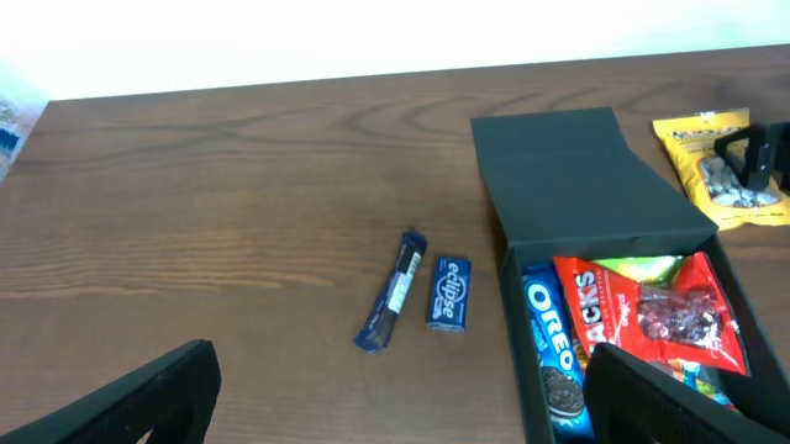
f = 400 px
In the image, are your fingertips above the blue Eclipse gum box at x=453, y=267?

No.

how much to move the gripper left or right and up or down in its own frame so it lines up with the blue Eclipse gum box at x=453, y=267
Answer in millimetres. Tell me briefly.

Go 62 millimeters right and 168 millimeters down.

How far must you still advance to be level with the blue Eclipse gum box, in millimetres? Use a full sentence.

Along the tool axis, the blue Eclipse gum box sits beyond the tool tip by 307 millimeters.

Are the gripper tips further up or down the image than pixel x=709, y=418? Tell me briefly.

In the image, the gripper tips appear further up.

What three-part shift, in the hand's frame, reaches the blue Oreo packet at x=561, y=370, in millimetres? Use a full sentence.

Expressed in the hand's own frame, the displacement to the blue Oreo packet at x=561, y=370 is 150 millimeters right, 211 millimeters down and 198 millimeters forward.

